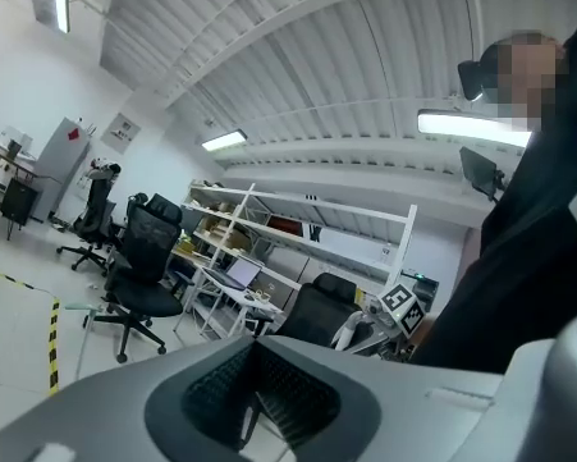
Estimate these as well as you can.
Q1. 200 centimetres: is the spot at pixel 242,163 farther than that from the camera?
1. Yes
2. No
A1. 1. Yes

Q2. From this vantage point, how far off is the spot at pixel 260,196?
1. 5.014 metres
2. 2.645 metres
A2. 2. 2.645 metres

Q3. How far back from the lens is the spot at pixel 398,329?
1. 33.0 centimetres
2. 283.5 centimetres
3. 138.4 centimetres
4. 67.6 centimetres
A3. 1. 33.0 centimetres

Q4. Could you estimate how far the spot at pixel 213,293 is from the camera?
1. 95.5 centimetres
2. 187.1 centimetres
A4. 2. 187.1 centimetres

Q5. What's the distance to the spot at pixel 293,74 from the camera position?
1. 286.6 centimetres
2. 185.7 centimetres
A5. 2. 185.7 centimetres

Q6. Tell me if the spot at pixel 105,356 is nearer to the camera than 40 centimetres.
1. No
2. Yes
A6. 1. No

